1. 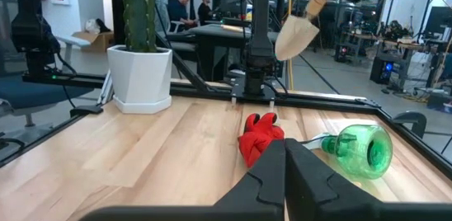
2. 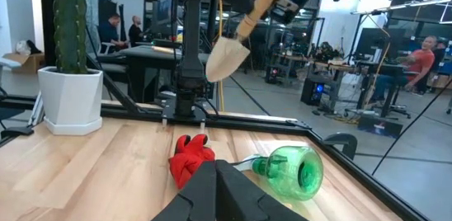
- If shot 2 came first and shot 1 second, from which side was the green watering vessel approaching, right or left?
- left
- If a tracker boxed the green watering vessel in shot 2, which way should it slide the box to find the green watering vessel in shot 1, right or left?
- right
